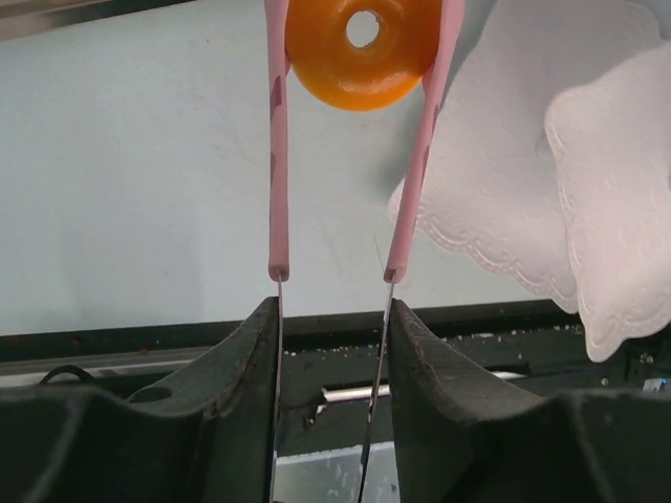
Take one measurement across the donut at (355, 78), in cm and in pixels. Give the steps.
True size ≈ 5.1 cm
Edges: (287, 55), (435, 55)
Size in the image = 435 − 287 = 148 px
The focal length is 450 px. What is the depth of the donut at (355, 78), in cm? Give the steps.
Depth = focal length × true size / size in the image = 450 × 5.1 / 148 = 15.5 cm
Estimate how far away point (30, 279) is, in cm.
33.0
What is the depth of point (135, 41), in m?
0.296
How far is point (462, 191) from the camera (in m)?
0.395
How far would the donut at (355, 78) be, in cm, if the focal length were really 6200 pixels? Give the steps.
Depth = focal length × true size / size in the image = 6200 × 5.1 / 148 = 213.6 cm
